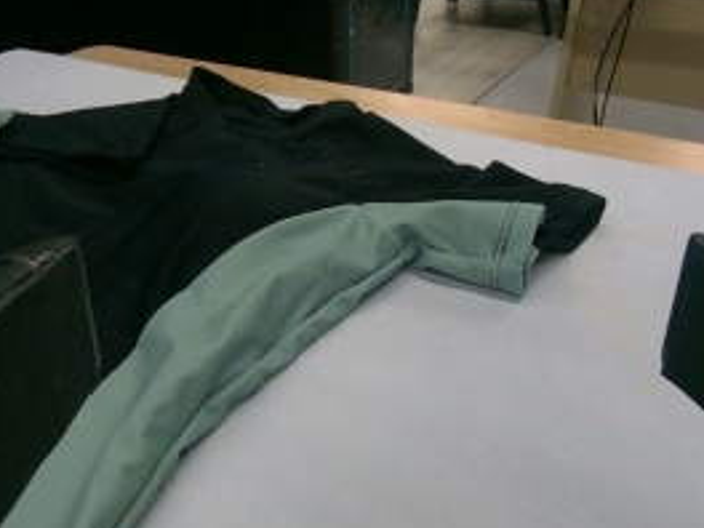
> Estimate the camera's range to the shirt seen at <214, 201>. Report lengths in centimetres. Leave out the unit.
28.7
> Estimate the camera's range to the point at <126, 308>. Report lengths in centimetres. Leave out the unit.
25.8
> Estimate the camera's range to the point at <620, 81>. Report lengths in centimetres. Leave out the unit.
142.6
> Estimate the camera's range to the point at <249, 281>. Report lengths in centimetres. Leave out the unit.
25.8
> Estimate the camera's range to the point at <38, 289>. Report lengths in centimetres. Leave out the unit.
7.2
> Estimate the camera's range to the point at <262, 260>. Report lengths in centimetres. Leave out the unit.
27.0
